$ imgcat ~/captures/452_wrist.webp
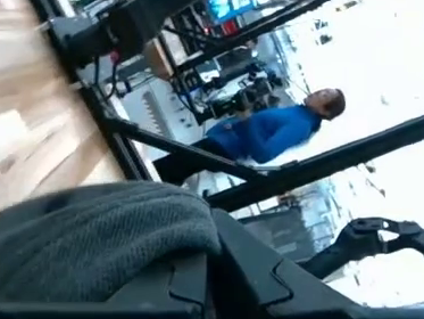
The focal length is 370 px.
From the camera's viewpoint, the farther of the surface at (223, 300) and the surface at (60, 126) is the surface at (60, 126).
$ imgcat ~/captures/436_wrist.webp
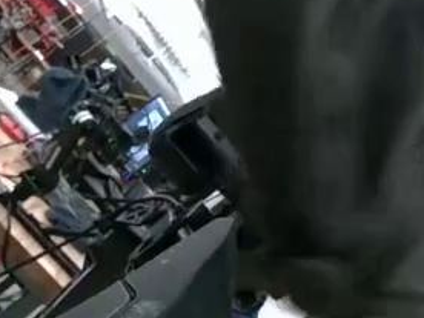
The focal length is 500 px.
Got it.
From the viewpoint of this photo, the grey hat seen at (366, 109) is 11.4 cm away.
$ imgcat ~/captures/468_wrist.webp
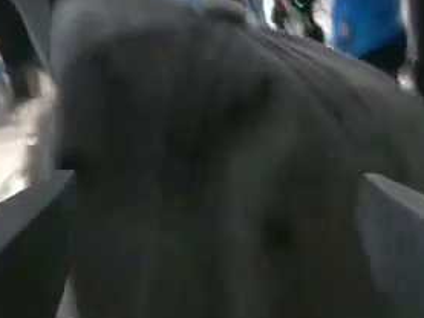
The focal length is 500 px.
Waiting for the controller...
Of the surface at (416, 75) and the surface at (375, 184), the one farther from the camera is the surface at (416, 75).
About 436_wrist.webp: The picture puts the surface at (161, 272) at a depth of 7.8 cm.
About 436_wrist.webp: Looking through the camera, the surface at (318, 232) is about 11.5 cm away.
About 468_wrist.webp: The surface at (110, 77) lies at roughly 14.4 cm from the camera.
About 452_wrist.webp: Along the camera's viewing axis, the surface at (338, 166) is 67.0 cm out.
